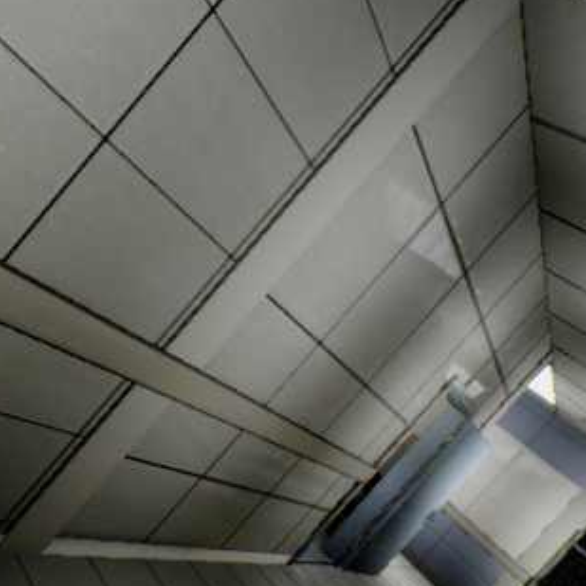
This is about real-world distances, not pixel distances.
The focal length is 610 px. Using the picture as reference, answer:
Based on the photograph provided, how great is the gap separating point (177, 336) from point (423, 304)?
2074mm

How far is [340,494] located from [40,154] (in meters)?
4.24

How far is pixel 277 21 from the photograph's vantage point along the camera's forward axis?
1991 millimetres

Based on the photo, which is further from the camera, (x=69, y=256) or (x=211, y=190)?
(x=211, y=190)

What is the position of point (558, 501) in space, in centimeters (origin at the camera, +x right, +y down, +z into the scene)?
(392, 316, 953)

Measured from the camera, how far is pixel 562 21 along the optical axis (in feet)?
9.15

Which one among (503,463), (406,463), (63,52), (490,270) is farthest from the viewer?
(503,463)

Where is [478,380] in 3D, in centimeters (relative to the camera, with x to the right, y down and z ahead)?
(172, 84, 597)

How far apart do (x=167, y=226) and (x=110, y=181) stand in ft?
1.04

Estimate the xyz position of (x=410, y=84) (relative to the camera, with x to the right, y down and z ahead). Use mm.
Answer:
(463, -850, 2618)

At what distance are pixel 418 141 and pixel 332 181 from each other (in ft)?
1.90

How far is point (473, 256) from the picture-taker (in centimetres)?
417

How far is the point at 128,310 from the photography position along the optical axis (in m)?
2.22

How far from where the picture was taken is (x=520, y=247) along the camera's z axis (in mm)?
4667

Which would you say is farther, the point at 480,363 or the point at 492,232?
the point at 480,363

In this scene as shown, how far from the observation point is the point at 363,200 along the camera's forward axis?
2.91 metres

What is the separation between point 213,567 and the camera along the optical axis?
13.1 ft

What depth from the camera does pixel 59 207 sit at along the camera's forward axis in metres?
1.78

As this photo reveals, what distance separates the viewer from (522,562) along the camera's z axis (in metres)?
9.35

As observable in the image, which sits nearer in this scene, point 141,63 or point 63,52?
point 63,52

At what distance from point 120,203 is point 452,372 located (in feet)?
13.0

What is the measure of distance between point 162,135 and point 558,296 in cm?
457

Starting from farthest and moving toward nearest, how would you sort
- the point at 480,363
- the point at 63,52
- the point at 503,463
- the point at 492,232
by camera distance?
the point at 503,463, the point at 480,363, the point at 492,232, the point at 63,52
